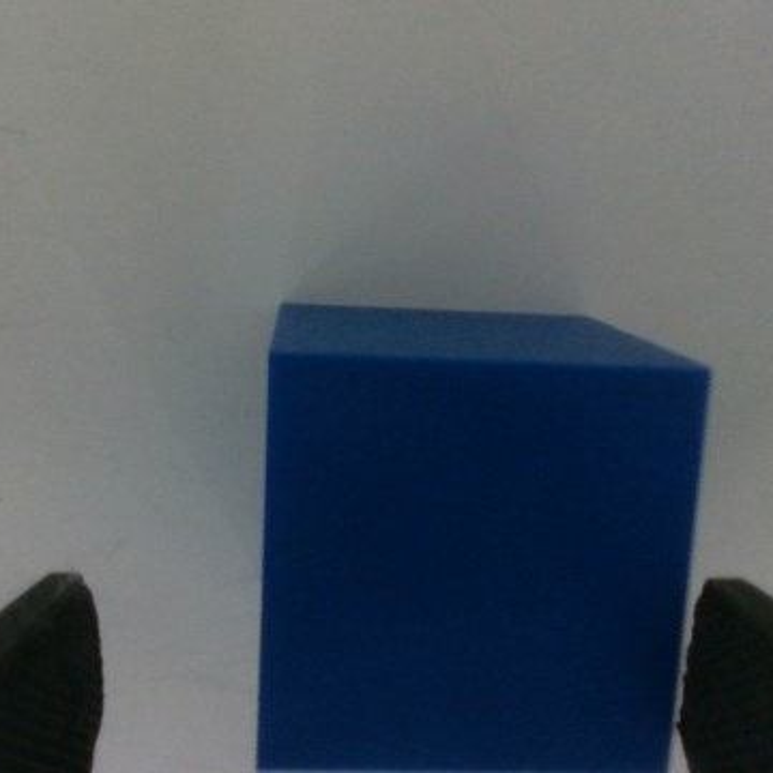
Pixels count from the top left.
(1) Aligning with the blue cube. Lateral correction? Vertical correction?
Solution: To point right at the blue cube, I need to shift 1.1 centimetres right and 1.6 centimetres up.
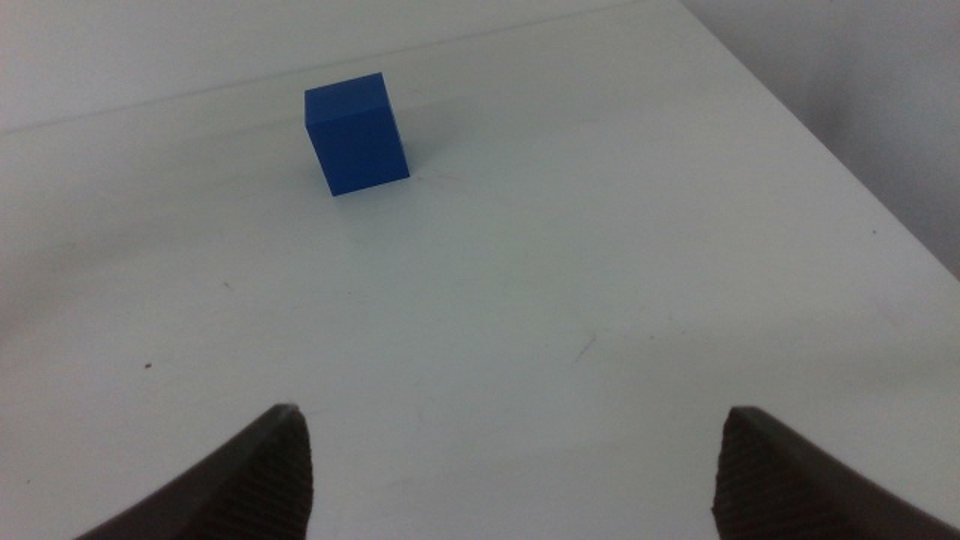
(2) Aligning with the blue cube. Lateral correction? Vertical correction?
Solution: To point right at the blue cube, I need to shift 8.2 centimetres left and 1.0 centimetres up.
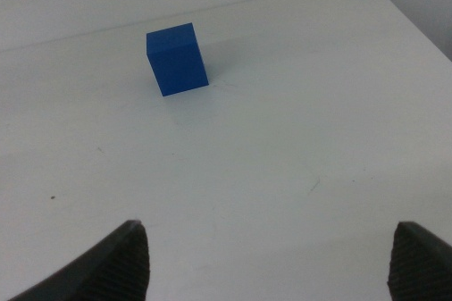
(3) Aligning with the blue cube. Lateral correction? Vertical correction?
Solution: To point right at the blue cube, I need to shift 8.1 centimetres left and 0.9 centimetres up.
